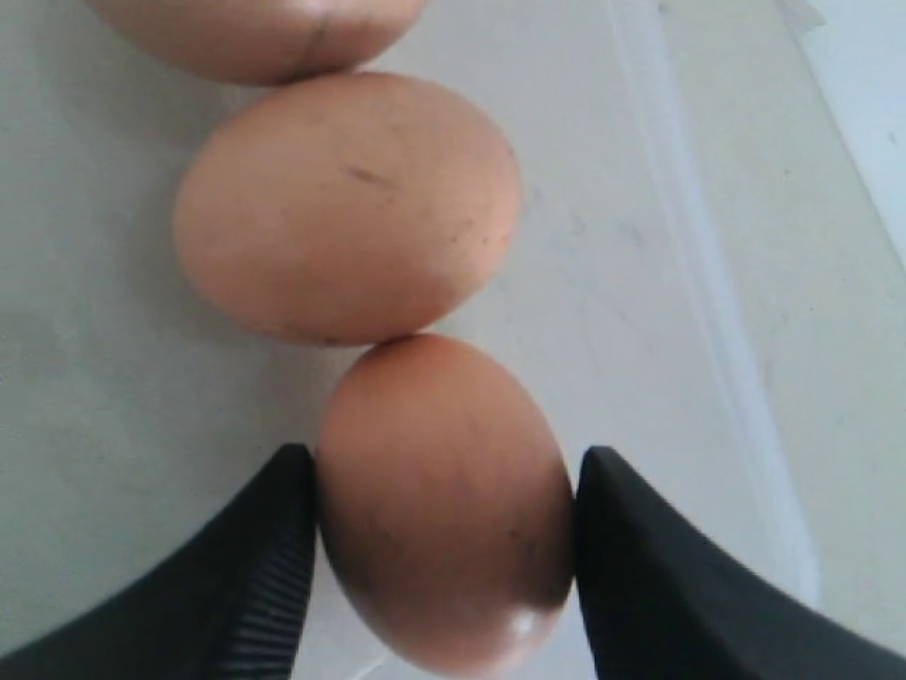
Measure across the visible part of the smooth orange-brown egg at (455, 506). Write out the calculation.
Physical size ≈ 3.7 cm
Edge pixels: (320, 506), (572, 506)
Size in the image = 572 − 320 = 252 px
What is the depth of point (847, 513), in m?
0.238
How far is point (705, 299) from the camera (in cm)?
20.5
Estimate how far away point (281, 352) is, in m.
0.131
